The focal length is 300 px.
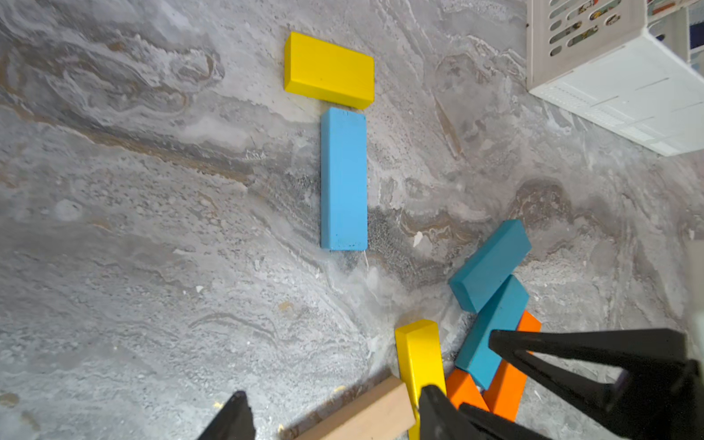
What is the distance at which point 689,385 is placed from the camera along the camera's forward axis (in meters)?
0.129

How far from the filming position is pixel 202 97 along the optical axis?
0.170m

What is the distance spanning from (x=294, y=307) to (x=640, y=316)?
454mm

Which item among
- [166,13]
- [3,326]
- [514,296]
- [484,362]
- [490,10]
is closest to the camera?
[3,326]

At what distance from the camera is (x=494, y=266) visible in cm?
25.2

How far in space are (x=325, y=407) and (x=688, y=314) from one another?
0.572 meters

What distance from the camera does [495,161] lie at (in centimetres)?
28.5

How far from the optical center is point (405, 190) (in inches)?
9.21

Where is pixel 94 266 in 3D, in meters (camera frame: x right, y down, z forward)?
(-0.127, 0.021, 0.140)

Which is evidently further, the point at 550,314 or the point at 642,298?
the point at 642,298

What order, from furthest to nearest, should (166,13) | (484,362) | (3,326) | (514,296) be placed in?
(514,296) > (484,362) > (166,13) > (3,326)

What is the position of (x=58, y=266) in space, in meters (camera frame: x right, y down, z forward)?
(-0.140, 0.021, 0.133)

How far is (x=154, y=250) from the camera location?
0.152 metres

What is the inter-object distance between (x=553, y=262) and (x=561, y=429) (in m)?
0.154

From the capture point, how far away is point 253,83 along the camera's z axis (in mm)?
184

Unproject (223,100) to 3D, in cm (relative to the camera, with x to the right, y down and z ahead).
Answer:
(-7.7, -6.6, 17.5)

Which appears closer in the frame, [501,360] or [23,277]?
[23,277]

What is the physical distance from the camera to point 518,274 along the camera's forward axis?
0.946 feet

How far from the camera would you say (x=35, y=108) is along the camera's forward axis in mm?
135

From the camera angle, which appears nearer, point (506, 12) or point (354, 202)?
point (354, 202)

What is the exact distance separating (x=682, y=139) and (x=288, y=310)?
0.518 metres

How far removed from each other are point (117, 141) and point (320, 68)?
0.120 meters

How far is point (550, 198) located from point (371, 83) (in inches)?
9.15
